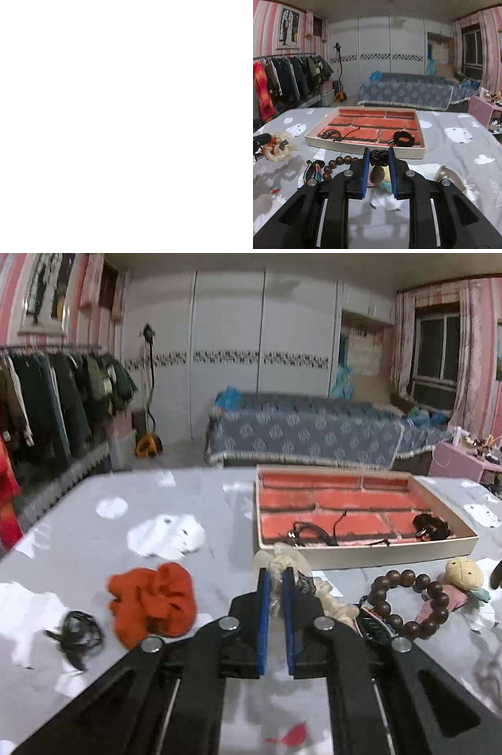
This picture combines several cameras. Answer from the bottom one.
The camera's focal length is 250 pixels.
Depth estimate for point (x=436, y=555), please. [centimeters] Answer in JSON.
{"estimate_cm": 27.1}
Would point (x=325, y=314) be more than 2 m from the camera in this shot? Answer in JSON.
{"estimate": true}
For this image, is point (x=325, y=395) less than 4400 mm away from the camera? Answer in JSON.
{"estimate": true}
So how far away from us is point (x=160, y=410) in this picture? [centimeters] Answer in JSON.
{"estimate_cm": 322.1}
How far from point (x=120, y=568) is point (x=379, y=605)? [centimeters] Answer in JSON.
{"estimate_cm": 29.2}
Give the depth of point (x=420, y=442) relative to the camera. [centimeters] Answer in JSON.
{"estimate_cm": 157.1}
